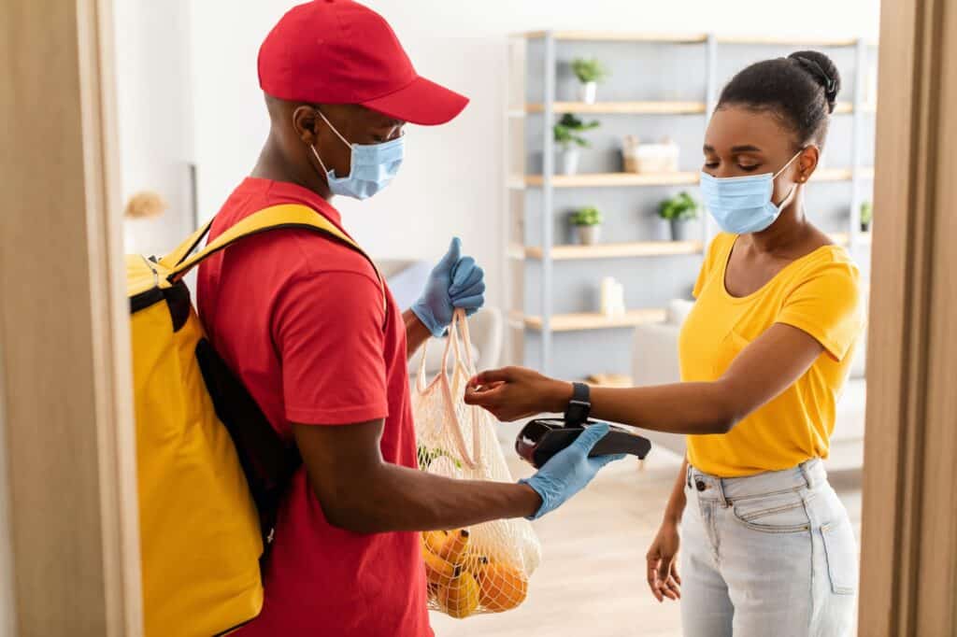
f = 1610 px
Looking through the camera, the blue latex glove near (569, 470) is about 1.97 meters away.
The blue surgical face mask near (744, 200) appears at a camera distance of 2.14 meters.
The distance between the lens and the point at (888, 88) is 1.47 meters.
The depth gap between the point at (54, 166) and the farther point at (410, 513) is 0.37 meters.
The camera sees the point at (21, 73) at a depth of 1.34 meters.
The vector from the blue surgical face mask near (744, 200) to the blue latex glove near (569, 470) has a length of 0.45 meters.
